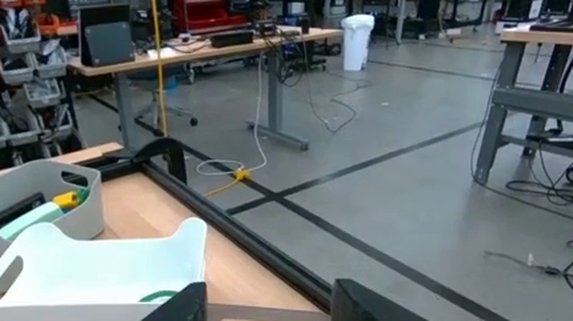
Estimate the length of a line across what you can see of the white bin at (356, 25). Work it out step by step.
Physical span ≈ 59.9 cm
Opposite edges: (357, 15), (357, 69)
Span in the image = 69 - 15 = 54 px
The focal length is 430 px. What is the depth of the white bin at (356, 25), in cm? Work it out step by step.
Distance from the camera = focal length * physical span / span in the image = 430 * 59.9 / 54 = 477.0 cm
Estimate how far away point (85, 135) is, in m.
3.494
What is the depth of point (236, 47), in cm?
260.3
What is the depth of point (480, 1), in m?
6.582
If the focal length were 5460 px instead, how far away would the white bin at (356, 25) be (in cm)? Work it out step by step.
Distance from the camera = focal length * physical span / span in the image = 5460 * 59.9 / 54 = 6056.6 cm
